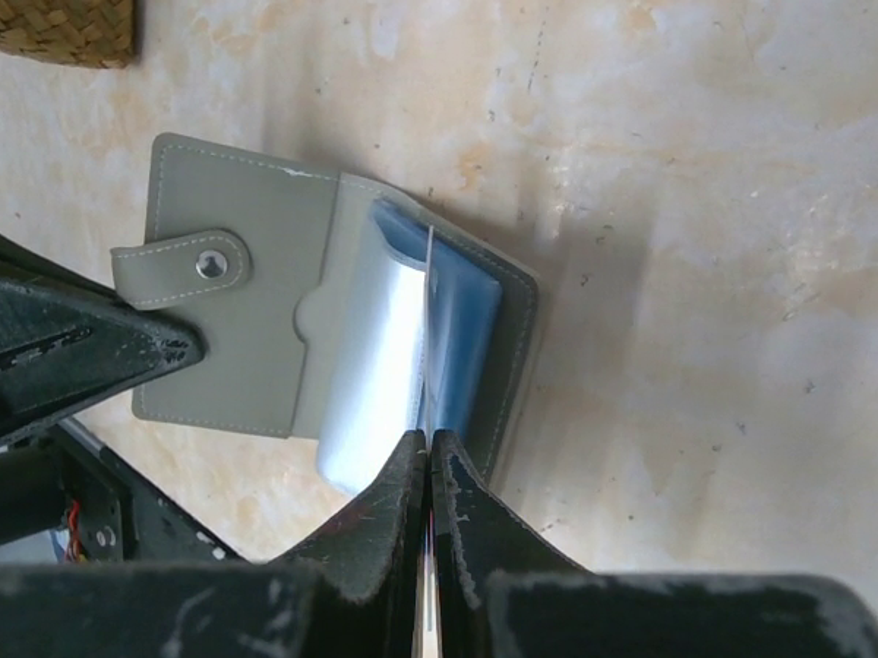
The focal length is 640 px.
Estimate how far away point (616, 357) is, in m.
0.171
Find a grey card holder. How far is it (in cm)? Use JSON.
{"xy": [248, 263], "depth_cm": 21.4}
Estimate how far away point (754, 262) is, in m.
0.145
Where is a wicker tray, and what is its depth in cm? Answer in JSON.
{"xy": [75, 32], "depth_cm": 27.5}
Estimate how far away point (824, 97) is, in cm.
13.1
